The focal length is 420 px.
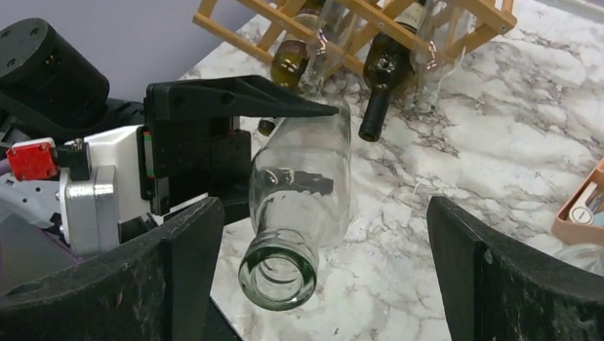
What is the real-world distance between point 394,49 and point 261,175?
0.41 metres

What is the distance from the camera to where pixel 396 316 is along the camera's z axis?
509 millimetres

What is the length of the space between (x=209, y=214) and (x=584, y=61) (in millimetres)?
663

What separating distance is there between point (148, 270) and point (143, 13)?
0.81 meters

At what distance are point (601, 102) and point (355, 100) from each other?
0.36 metres

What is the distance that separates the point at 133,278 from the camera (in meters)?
0.09

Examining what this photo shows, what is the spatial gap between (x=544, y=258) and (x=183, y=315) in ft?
0.29

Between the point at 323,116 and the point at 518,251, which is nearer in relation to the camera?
the point at 518,251

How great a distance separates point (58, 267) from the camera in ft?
2.38

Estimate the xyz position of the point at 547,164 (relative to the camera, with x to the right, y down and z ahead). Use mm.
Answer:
(327, -8, 534)

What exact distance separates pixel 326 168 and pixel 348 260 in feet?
1.14

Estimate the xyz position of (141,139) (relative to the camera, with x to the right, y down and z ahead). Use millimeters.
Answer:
(-99, -20, 273)

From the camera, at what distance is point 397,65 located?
22.45 inches

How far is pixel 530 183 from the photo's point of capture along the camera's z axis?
528 millimetres

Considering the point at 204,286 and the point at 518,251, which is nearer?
the point at 518,251

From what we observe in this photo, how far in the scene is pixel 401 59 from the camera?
57.3 cm

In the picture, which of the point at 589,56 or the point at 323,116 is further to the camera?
the point at 589,56

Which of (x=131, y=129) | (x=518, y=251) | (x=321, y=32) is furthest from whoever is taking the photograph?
(x=321, y=32)

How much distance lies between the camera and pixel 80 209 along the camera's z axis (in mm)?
233

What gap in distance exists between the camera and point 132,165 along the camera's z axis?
0.27m

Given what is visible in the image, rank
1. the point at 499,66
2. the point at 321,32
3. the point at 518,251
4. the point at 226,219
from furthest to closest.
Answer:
1. the point at 499,66
2. the point at 321,32
3. the point at 226,219
4. the point at 518,251

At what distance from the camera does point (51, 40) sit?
26.8cm

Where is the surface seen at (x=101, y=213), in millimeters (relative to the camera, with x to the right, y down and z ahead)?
(-106, 23, 239)
